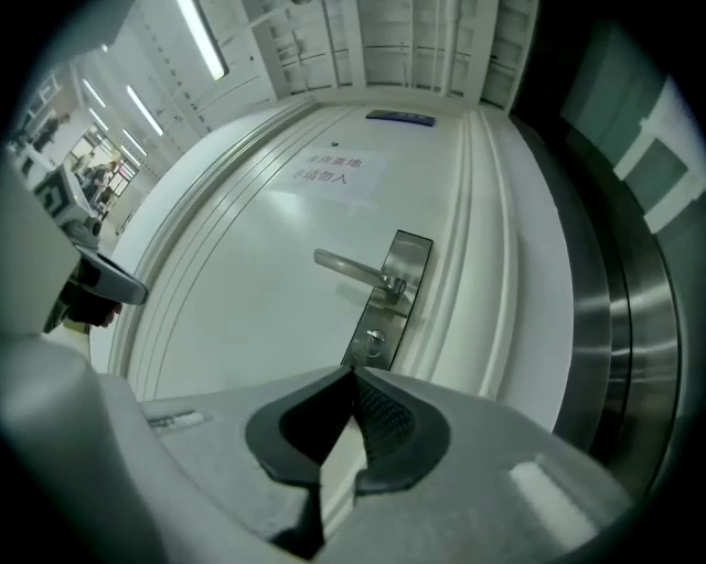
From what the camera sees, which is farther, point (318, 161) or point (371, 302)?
point (318, 161)

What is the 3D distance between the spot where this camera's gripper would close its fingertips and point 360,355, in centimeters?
13.2

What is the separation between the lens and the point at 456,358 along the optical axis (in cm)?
17.6

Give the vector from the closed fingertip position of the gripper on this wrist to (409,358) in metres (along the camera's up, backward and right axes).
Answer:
(-0.053, -0.102, 0.082)

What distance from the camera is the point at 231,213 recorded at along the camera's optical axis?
41.8 centimetres

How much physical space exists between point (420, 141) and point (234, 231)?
0.634m

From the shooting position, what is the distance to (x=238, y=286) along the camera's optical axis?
0.311 meters

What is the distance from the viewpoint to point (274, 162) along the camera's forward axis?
1.622 feet

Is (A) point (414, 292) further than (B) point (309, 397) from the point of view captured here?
Yes

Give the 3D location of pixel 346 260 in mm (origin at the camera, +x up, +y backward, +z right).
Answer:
(28, -221, -10)

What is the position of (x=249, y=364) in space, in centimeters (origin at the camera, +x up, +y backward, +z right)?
(-14.8, -24.9, -18.6)

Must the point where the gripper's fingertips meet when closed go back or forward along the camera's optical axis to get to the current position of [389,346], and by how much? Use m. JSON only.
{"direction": "forward", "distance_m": 0.116}

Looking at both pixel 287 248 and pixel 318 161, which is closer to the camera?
pixel 287 248

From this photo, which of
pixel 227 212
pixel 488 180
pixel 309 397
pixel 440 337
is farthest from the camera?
pixel 227 212

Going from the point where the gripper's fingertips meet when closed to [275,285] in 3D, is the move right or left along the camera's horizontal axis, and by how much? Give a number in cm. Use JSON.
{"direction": "left", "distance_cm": 14.4}

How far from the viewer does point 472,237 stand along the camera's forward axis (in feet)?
0.778

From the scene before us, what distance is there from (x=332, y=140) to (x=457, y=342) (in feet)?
2.289

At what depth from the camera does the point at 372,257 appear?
0.956 ft

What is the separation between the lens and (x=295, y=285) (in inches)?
11.49

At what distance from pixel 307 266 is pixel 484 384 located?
0.326 metres

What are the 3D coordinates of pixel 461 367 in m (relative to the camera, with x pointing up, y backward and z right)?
(-0.105, -0.168, 0.130)

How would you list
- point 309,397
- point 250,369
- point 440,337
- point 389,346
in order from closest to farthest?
point 309,397
point 440,337
point 389,346
point 250,369

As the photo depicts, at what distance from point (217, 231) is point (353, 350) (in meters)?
0.497

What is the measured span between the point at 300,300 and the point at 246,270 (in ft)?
0.516

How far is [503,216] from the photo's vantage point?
229 mm

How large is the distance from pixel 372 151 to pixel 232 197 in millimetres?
480

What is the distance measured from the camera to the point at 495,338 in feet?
0.545
